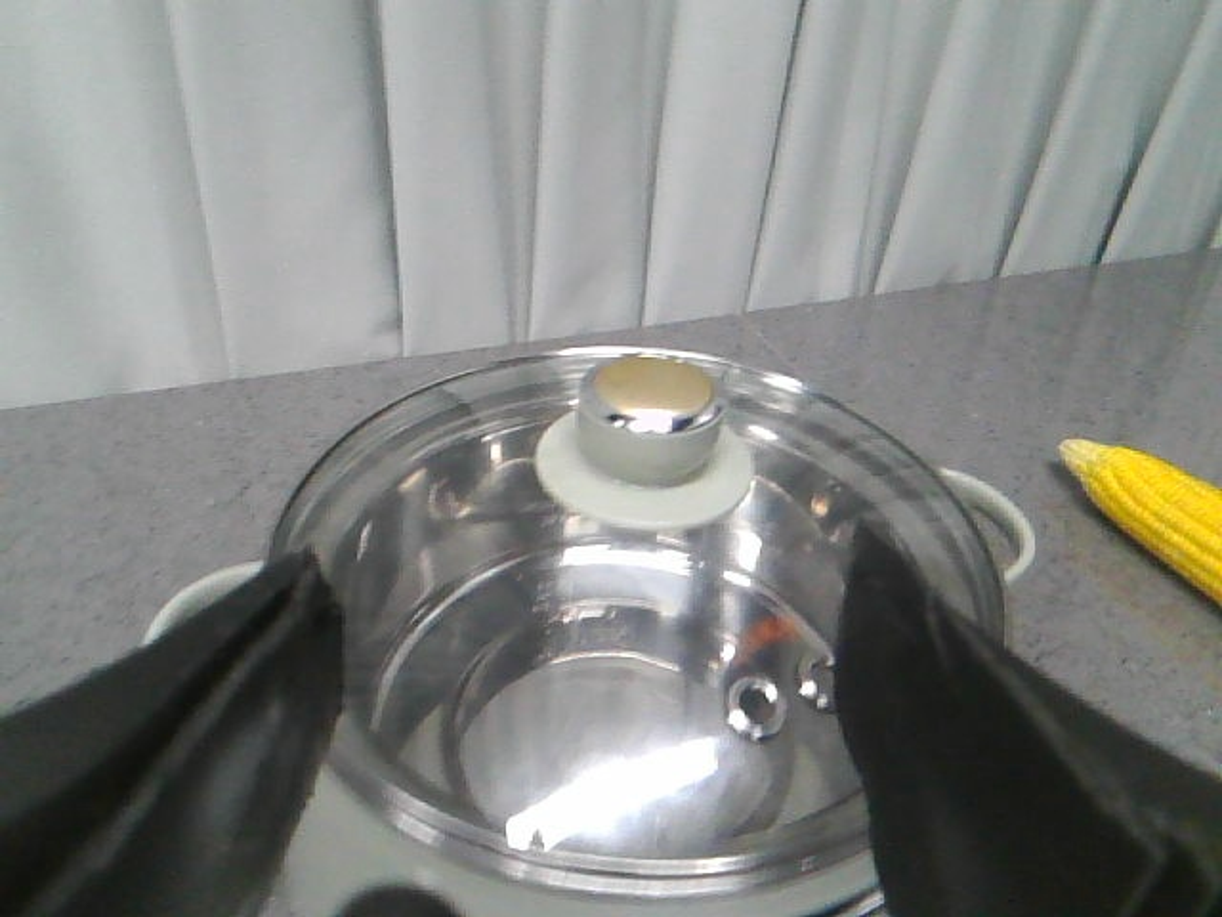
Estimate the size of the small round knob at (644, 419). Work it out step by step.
Actual size ≈ 4.2 cm
Opposite edges: (579, 410), (719, 430)
Size in the image = sqrt((719 - 579)^2 + (430 - 410)^2) = 141 px
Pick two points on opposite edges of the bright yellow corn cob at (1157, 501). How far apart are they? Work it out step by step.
Actual size ≈ 4.6 cm
Opposite edges: (1131, 535), (1181, 471)
Size in the image = sqrt((1181 - 1131)^2 + (535 - 471)^2) = 81 px
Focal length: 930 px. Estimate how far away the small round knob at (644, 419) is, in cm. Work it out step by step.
Distance from the camera = focal length * actual size / size in the image = 930 * 4.2 / 141 = 27.7 cm
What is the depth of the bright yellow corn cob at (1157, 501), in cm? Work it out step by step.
Distance from the camera = focal length * actual size / size in the image = 930 * 4.6 / 81 = 52.8 cm
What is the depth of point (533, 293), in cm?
69.6
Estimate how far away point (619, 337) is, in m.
0.731
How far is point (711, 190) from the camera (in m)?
0.700
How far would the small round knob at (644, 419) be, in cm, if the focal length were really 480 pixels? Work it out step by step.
Distance from the camera = focal length * actual size / size in the image = 480 * 4.2 / 141 = 14.3 cm
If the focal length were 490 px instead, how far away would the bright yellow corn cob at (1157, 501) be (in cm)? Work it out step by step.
Distance from the camera = focal length * actual size / size in the image = 490 * 4.6 / 81 = 27.8 cm
